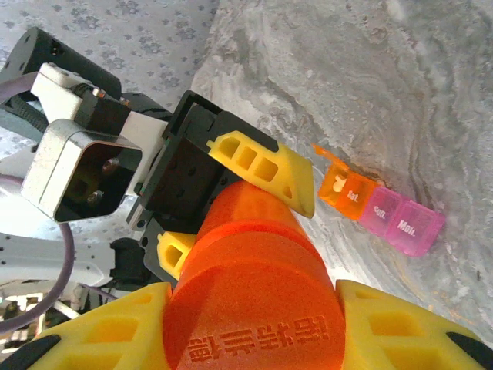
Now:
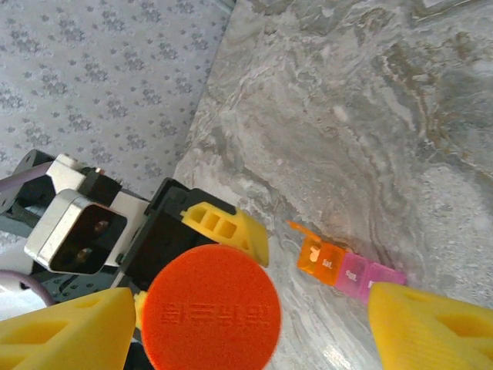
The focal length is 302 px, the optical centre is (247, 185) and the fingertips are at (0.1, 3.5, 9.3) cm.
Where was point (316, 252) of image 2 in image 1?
[342, 182]
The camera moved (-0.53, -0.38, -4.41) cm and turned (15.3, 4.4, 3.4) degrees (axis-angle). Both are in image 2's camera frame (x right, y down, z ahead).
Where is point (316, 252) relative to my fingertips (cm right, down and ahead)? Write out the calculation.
Same point in image 1: (342, 182)
Lens distortion: small
Without the rotation = (342, 182) rotated by (-15.3, -4.4, -3.4) degrees = (322, 258)
Disparity in x = 322 - 316 = 6 px, too small to triangulate
Estimated depth: about 34.0 cm
Right of the camera = (x - centre x) * depth / focal length = (316 - 247) * 34.0 / 302 = 7.8 cm
Down from the camera = (y - centre y) * depth / focal length = (252 - 185) * 34.0 / 302 = 7.5 cm
From the fingertips = (right, down, depth) - fingertips = (7.8, 7.5, 34.0) - (0.1, 3.5, 9.3) = (7.7, 4.0, 24.7) cm
Would the fingertips close on that exact spot? no
